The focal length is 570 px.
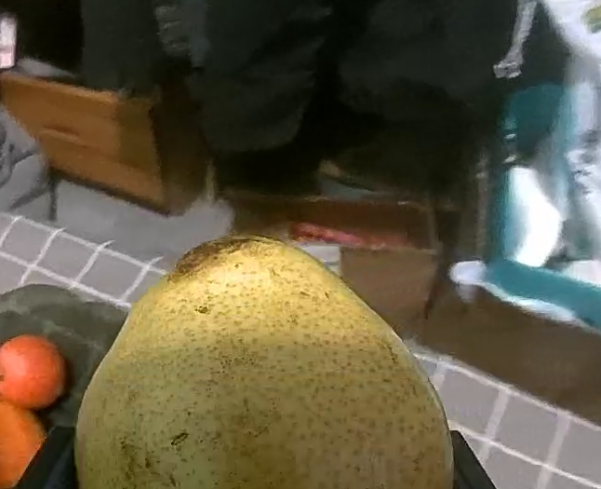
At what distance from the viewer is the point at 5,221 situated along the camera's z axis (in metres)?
0.399

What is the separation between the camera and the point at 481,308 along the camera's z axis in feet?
1.565

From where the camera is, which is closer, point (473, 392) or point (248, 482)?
point (248, 482)

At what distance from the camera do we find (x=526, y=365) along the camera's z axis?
505mm

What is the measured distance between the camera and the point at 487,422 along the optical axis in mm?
304

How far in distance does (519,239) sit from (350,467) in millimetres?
461

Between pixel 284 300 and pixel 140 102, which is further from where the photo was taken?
pixel 140 102

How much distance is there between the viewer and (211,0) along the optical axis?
47.4 cm

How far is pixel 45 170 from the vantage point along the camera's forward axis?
36.12 inches

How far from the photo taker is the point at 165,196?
87.8cm

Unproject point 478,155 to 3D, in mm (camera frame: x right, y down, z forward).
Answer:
(184, -94, 570)

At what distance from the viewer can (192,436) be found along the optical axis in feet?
0.244

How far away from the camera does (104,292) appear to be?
0.362 metres

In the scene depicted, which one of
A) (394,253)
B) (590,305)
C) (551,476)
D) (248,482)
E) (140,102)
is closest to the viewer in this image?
(248,482)

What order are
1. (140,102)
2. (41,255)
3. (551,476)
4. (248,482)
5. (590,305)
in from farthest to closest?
(140,102) > (590,305) > (41,255) > (551,476) > (248,482)

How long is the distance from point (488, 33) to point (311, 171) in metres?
0.410

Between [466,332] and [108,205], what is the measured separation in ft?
2.187

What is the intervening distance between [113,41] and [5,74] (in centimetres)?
40.8

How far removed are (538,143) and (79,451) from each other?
0.563 m

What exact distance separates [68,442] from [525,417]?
0.279 m

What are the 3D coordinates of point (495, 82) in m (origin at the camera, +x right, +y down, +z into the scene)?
(0.189, -0.158, 0.519)

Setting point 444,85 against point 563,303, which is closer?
point 563,303

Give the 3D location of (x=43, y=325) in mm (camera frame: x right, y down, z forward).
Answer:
(-169, 52, 349)
